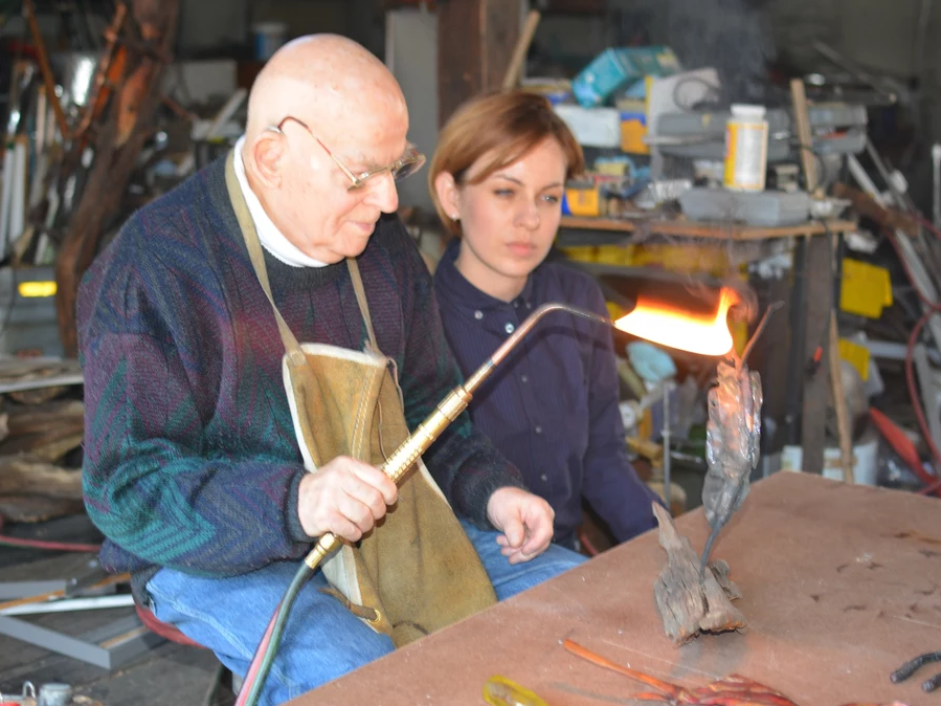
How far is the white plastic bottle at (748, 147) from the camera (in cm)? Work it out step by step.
Endpoints: (749, 104), (744, 191)
Physical span ≈ 27.1 cm
Apparent span = sqrt((749 - 744)^2 + (191 - 104)^2) = 87 px
Focal length ≈ 1130 px
Depth = focal length * physical span / apparent span = 1130 * 27.1 / 87 = 352.0 cm
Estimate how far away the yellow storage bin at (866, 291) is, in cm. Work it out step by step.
Endpoints: (866, 261), (866, 318)
Physical span ≈ 20.9 cm
Apparent span = 318 - 261 = 57 px
Depth = focal length * physical span / apparent span = 1130 * 20.9 / 57 = 414.3 cm
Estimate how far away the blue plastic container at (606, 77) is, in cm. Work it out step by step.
Endpoints: (574, 97), (630, 57)
Physical span ≈ 24.9 cm
Apparent span = sqrt((630 - 574)^2 + (97 - 57)^2) = 69 px
Depth = focal length * physical span / apparent span = 1130 * 24.9 / 69 = 407.8 cm
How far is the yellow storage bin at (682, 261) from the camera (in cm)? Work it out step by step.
Endpoints: (635, 253), (728, 261)
Physical span ≈ 31.1 cm
Apparent span = sqrt((728 - 635)^2 + (261 - 253)^2) = 93 px
Depth = focal length * physical span / apparent span = 1130 * 31.1 / 93 = 377.9 cm
